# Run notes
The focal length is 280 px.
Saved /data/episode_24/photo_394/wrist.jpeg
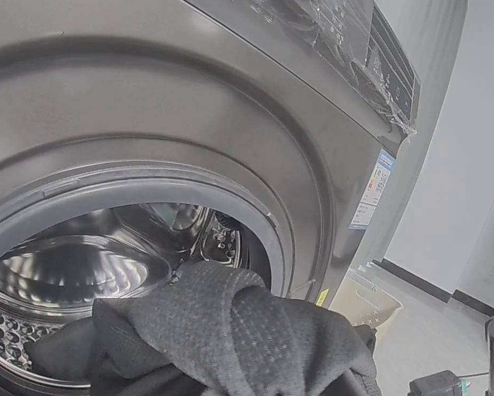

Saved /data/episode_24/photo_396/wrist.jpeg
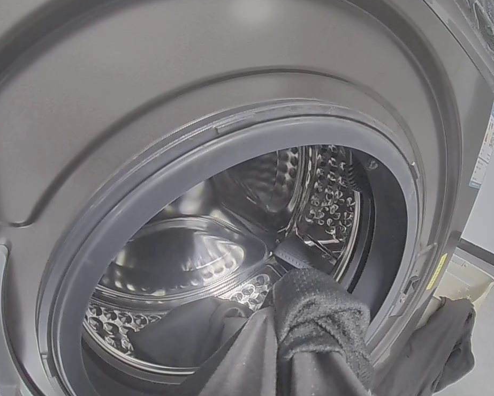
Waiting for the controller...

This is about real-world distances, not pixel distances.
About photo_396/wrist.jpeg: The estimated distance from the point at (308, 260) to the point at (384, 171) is 31 cm.
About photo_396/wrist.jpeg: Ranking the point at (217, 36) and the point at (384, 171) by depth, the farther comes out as the point at (384, 171).
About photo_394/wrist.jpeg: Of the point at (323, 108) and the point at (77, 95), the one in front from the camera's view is the point at (77, 95).
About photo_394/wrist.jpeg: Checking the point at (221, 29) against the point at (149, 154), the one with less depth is the point at (221, 29).
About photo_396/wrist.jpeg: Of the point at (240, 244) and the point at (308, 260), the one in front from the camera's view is the point at (308, 260).
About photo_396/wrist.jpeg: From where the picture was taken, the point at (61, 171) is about 10 cm away.
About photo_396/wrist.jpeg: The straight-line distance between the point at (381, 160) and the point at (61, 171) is 19 cm.
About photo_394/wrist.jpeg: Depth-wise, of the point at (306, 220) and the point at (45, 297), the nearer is the point at (306, 220).
